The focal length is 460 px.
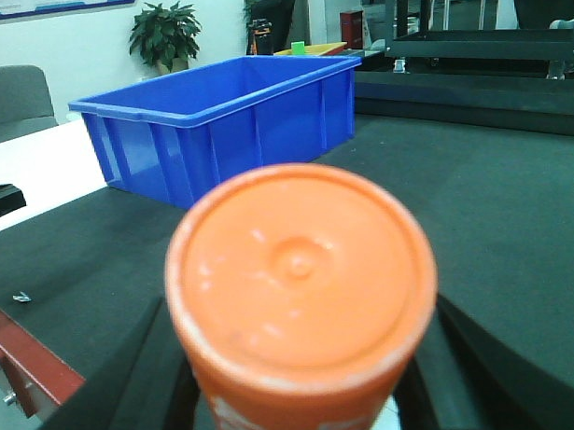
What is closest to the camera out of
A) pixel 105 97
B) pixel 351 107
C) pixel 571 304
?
pixel 571 304

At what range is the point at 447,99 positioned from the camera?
105.8 cm

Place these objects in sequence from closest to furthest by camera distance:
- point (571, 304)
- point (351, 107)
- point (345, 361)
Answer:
point (345, 361)
point (571, 304)
point (351, 107)

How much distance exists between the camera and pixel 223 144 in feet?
2.45

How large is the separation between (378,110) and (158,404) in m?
1.17

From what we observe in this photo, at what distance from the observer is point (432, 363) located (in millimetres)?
90

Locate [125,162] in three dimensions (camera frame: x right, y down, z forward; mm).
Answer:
(-291, -94, 832)

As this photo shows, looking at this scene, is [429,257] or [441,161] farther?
[441,161]

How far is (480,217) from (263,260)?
2.183 feet

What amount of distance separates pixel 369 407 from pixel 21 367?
50.8 cm

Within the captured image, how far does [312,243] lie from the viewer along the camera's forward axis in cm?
8.9

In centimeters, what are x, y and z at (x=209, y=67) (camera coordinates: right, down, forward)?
(-17.5, -33.4, 103.7)

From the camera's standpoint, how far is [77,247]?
2.307 ft

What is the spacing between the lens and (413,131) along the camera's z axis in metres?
1.07

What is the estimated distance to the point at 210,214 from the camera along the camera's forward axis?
9.2cm

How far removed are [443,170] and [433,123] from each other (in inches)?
11.61

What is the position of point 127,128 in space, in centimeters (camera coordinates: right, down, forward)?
(-26.8, -14.6, 77.5)

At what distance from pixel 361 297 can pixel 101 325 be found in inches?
20.06

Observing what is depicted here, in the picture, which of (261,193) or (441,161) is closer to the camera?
(261,193)

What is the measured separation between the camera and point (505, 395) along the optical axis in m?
0.07

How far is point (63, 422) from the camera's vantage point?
73 mm

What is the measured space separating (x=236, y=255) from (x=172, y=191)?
71.6cm

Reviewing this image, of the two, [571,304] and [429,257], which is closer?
[429,257]
